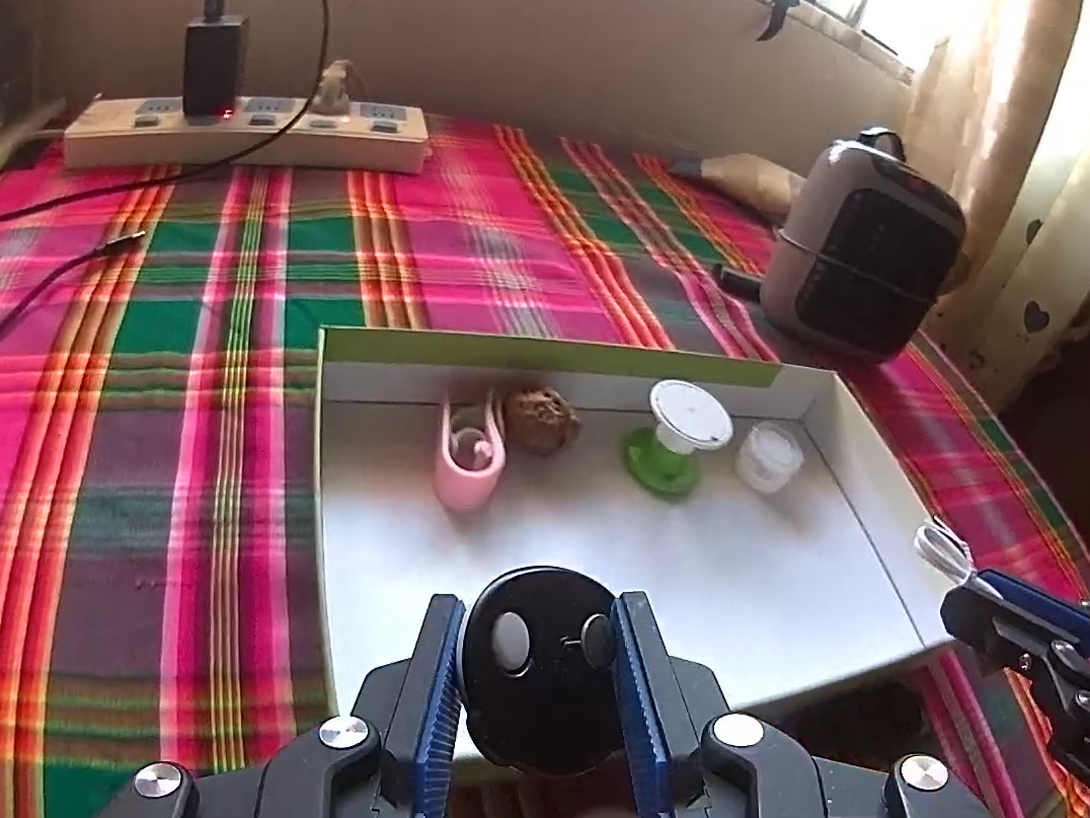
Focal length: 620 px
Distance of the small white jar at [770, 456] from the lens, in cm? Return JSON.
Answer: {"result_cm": 25.3}
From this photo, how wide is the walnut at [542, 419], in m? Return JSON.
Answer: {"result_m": 0.025}
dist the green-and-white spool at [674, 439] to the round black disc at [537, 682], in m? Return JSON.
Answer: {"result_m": 0.142}
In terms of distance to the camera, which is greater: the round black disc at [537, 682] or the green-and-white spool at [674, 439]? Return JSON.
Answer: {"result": "green-and-white spool"}
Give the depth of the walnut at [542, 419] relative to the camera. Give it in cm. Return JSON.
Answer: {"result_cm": 21.9}
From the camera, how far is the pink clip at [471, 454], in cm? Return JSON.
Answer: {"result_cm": 21.5}
